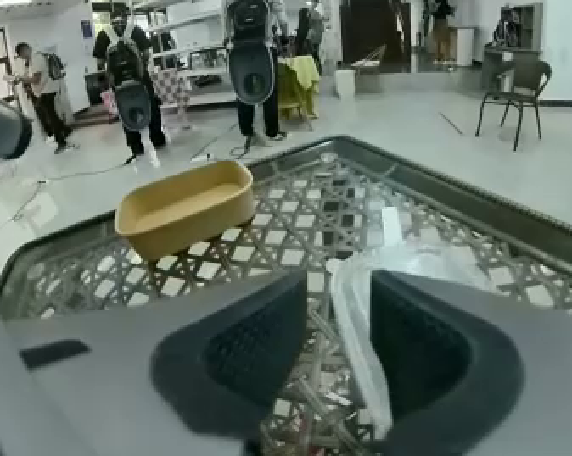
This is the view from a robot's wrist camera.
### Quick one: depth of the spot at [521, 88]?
1.4 metres.

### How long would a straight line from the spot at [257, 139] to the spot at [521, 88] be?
2.5 metres.

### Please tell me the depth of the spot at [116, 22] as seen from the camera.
1.8 metres.

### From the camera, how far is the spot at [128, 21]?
1.8 metres.

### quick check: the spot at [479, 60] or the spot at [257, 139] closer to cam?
The spot at [257, 139].

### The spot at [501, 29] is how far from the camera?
1.9 metres.

